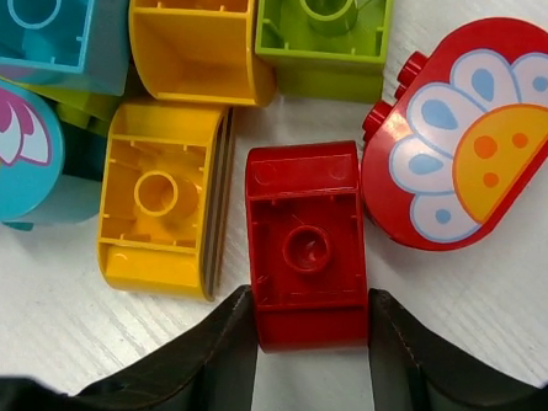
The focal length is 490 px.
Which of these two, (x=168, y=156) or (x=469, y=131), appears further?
(x=168, y=156)

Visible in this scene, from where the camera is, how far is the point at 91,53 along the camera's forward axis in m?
0.11

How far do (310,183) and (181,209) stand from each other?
0.123 ft

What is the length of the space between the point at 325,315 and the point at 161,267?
49mm

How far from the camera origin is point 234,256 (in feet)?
0.52

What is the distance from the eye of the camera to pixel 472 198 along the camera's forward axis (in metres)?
0.12

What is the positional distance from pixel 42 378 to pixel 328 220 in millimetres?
112

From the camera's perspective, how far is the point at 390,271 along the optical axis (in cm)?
14.8

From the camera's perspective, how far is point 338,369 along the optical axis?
14.8 centimetres

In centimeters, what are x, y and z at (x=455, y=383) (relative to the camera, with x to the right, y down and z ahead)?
(2.8, 2.8, 7.2)

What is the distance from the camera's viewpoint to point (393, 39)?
15.2 cm

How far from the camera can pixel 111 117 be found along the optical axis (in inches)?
5.80

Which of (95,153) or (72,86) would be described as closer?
(72,86)

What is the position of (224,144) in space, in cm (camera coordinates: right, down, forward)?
(-1.5, -1.8, 14.9)

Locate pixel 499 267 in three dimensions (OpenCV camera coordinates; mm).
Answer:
(69, 19, 142)

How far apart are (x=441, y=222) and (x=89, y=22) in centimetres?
9.4

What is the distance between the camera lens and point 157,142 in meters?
0.14

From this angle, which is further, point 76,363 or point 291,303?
point 76,363

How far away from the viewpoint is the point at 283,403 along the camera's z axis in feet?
0.49

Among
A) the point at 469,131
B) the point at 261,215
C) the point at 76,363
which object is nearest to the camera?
the point at 469,131

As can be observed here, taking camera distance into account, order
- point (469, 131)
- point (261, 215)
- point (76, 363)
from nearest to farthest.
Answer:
point (469, 131) → point (261, 215) → point (76, 363)

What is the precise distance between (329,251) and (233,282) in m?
0.04

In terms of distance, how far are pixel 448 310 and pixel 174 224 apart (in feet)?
0.28
